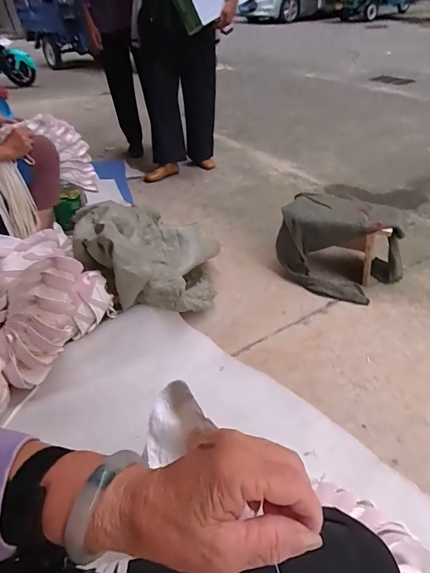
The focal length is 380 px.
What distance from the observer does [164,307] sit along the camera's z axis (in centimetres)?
110.3

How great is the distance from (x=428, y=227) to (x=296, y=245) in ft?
2.475

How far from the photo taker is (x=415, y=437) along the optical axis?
0.868 metres

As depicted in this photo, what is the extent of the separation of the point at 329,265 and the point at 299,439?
0.707m

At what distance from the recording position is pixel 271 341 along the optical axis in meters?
1.114

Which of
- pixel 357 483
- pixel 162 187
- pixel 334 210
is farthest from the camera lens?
pixel 162 187

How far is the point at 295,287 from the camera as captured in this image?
1292mm

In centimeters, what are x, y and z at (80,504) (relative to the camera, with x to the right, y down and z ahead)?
(-7.9, 12.8, 22.0)

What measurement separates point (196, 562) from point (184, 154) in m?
2.314

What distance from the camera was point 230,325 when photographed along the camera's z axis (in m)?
1.158

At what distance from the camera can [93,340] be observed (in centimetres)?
109.6

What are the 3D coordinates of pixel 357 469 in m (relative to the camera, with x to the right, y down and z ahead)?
(0.300, 0.387, 0.793)

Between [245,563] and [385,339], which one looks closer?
[245,563]

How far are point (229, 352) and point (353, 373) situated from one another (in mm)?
345

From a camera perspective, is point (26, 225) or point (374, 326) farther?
point (26, 225)

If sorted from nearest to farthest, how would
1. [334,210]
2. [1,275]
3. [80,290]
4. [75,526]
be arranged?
[75,526], [1,275], [80,290], [334,210]

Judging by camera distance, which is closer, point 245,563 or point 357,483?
point 245,563

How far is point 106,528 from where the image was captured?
0.701 ft

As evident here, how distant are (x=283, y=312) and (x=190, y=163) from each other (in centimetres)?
135.8

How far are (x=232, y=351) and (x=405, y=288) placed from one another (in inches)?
26.54

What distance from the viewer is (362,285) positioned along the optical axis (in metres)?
1.324

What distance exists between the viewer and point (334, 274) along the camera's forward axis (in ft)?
4.484

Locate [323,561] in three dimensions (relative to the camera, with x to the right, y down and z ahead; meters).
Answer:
(0.092, 0.233, 0.318)
